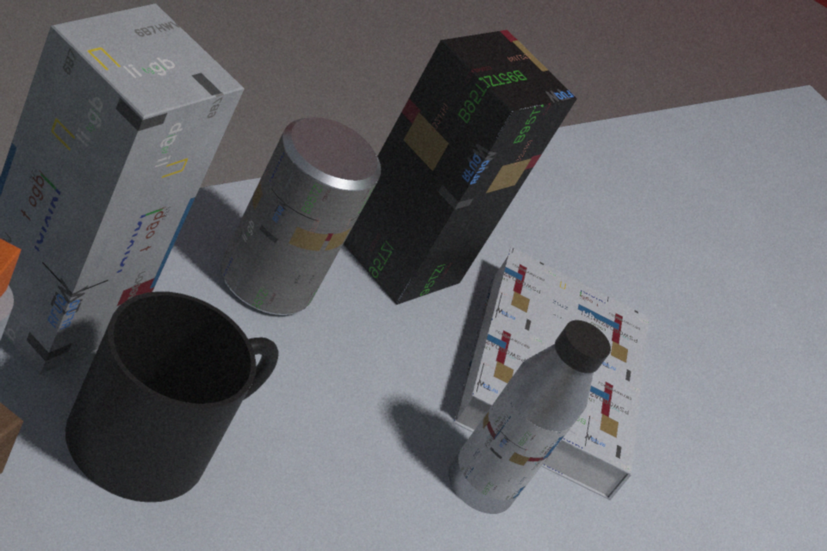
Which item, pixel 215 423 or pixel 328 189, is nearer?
pixel 215 423

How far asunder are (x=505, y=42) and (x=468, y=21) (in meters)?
1.999

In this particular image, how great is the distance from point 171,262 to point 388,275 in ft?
0.508

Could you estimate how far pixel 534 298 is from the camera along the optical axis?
1038 millimetres

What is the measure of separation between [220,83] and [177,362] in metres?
0.172

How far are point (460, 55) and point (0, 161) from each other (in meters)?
1.274

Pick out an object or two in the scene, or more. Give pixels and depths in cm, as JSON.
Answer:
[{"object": "mug", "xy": [147, 424], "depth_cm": 75.6}]

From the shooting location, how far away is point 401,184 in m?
0.983

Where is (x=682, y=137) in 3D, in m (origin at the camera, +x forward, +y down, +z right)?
(1.372, -0.131, 0.255)

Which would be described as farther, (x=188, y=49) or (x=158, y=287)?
(x=158, y=287)

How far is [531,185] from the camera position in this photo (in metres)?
1.198

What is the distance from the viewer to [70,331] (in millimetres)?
819

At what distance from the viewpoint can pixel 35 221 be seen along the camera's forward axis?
78.9 cm

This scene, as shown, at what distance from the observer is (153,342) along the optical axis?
82.5 cm

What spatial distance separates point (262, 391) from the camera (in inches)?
35.33

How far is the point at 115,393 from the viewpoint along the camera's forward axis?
2.479ft

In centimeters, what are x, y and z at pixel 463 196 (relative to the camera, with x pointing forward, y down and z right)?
(94.9, -5.2, 3.3)
